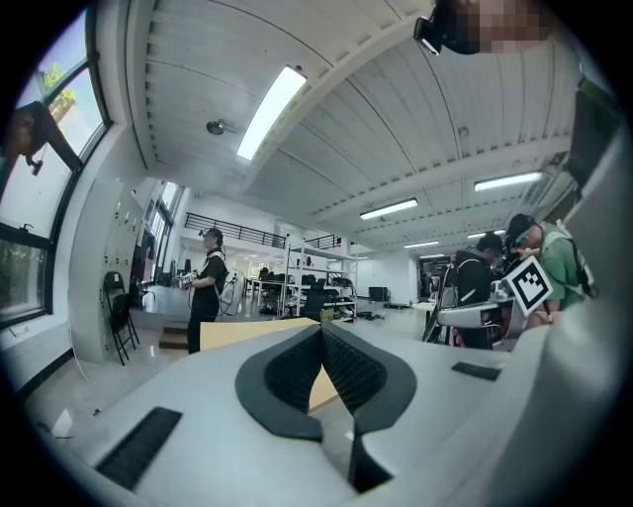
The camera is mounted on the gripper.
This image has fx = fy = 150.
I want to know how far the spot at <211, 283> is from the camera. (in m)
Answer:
approx. 1.312 m
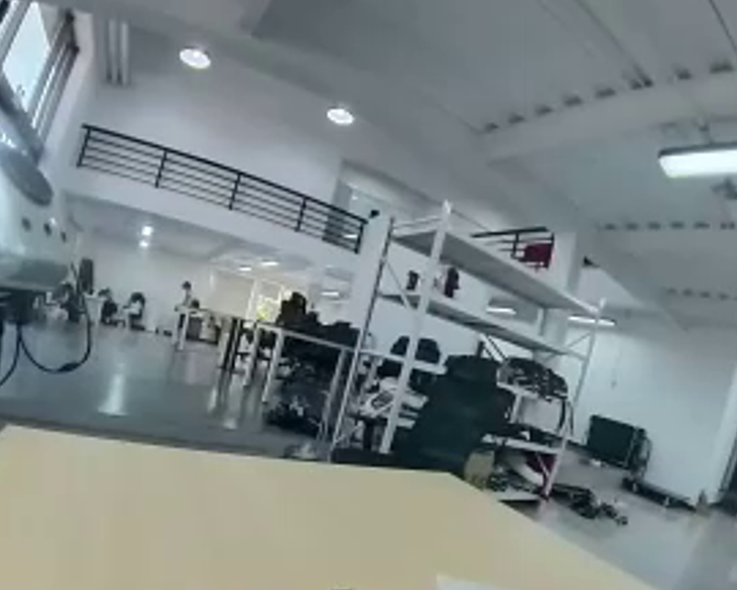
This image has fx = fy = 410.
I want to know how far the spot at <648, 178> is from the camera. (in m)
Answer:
approx. 3.018 m
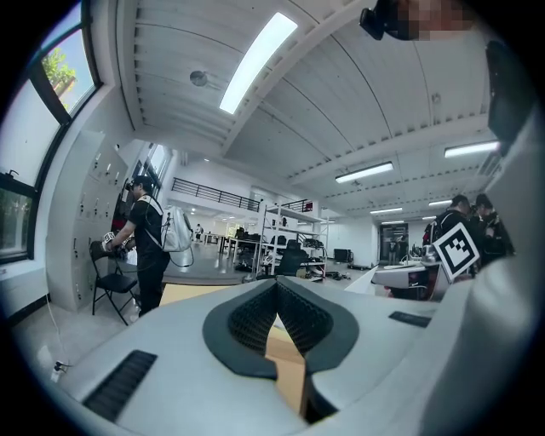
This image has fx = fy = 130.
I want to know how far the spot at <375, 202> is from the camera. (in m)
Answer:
approx. 4.093 m
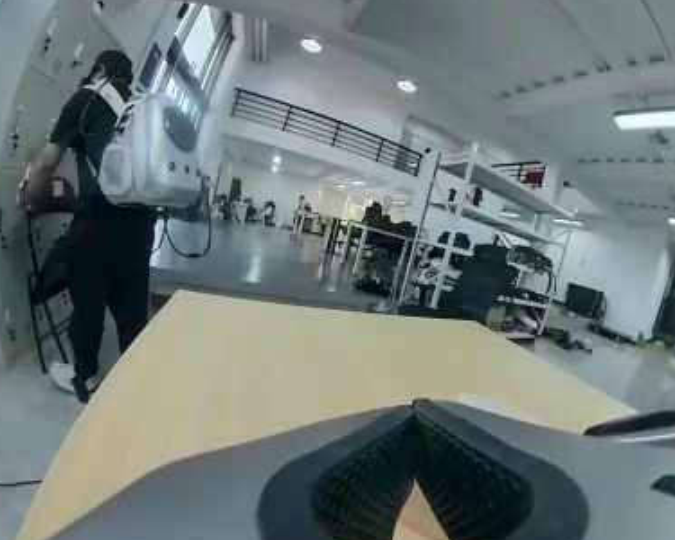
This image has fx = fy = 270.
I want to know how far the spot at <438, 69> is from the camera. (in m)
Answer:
approx. 2.248 m
